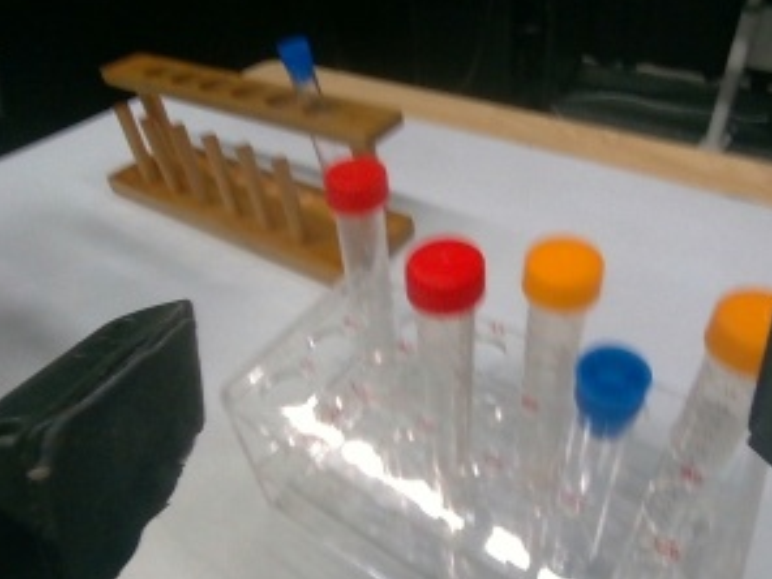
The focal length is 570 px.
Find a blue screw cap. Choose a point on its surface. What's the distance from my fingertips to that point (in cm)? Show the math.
Where the fingertips would meet: pixel (461, 324), depth: about 11.2 cm
Blue screw cap: pixel (611, 369), depth: about 12.7 cm
Forward = object depth - fingertip depth = 12.7 - 11.2 = 1.5 cm
Right of the fingertips: about 3.5 cm
Down from the fingertips: about 1.1 cm
Total distance = sqrt(forward^2 + right^2 + down^2) = sqrt(1.5^2 + 3.5^2 + 1.1^2) = 4.0 cm
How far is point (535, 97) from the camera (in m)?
1.730
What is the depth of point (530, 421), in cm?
17.5
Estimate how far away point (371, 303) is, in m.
0.211
